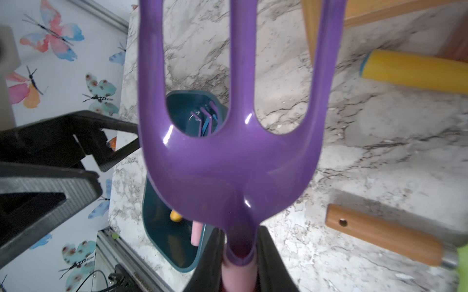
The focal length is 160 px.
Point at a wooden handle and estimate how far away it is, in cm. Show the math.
Location: (407, 241)
Opposite edges: (380, 246), (388, 221)
Span in pixels = sqrt((388 - 380)**2 + (246 - 221)**2) = 26 px
Real span ~ 2.2 cm
Depth = focal length * real span / span in pixels = 160 * 2.2 / 26 = 13.5 cm
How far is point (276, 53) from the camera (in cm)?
23.8
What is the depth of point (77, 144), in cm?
16.0
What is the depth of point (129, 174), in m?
0.50
